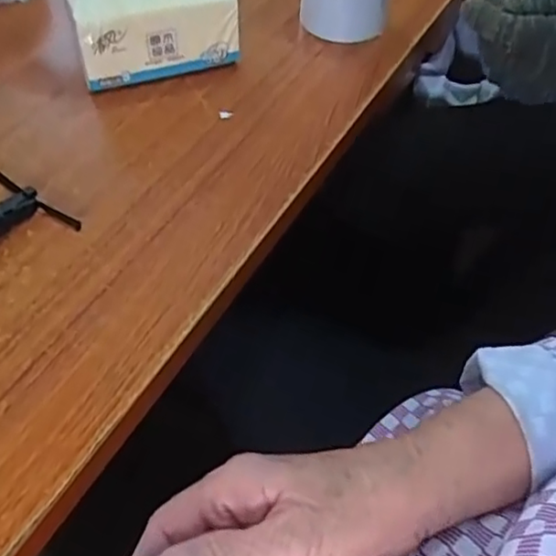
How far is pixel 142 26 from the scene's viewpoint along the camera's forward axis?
472 mm

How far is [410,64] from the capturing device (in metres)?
0.730

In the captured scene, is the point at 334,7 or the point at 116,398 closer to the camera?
the point at 116,398

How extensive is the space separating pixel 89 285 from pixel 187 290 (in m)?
0.064

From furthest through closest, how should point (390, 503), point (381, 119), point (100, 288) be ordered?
point (381, 119)
point (100, 288)
point (390, 503)

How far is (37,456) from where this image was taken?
334 millimetres

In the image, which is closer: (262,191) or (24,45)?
(262,191)

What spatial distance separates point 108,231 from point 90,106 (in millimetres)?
137

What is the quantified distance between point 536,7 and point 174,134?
29.8 centimetres

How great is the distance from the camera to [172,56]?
50.1cm

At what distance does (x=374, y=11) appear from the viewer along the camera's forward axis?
54.3 centimetres

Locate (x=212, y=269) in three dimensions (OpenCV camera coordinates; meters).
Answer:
(-0.044, -0.006, 0.409)

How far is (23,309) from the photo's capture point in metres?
0.386

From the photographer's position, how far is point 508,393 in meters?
0.301

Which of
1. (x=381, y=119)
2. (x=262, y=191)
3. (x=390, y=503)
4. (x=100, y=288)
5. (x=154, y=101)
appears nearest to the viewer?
(x=390, y=503)

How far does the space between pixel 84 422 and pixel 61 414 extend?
1.4cm

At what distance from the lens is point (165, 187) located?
1.483 ft

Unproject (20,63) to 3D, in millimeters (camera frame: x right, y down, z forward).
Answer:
(-232, -193, 537)

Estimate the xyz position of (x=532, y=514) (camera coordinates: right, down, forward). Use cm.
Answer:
(11.1, 10.2, 27.2)

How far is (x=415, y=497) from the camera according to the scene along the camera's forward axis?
26.8 centimetres

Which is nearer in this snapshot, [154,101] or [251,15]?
[154,101]

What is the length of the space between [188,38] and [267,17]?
122mm

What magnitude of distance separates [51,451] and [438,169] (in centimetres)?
49.1
